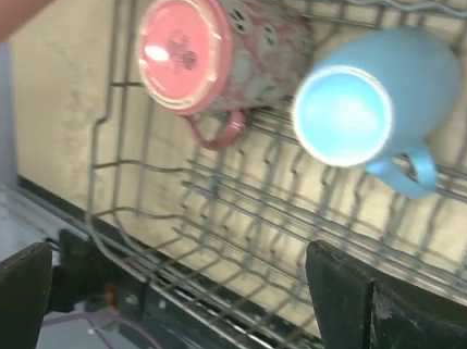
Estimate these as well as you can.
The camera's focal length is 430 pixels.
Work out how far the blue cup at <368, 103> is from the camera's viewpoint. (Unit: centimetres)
22.4

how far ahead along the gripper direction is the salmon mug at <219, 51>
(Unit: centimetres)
16.4

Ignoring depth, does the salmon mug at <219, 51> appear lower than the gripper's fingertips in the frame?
no

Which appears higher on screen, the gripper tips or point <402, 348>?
the gripper tips

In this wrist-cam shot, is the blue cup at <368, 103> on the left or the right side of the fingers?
right

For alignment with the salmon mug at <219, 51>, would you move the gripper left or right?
right

